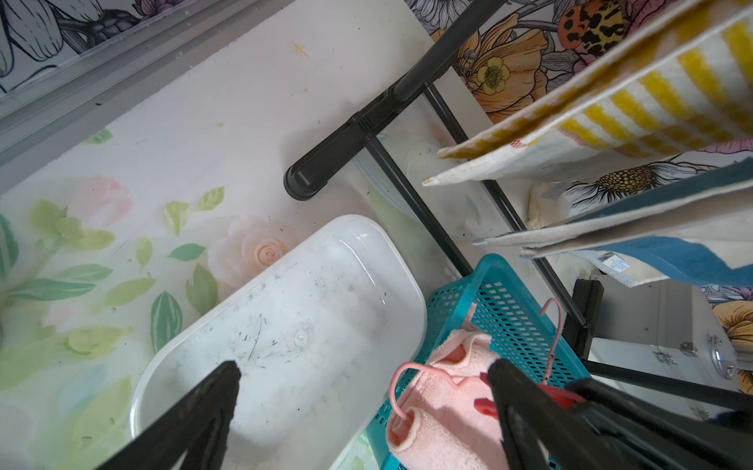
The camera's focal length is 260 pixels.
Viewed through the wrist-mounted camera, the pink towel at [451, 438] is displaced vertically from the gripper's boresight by six inches down.
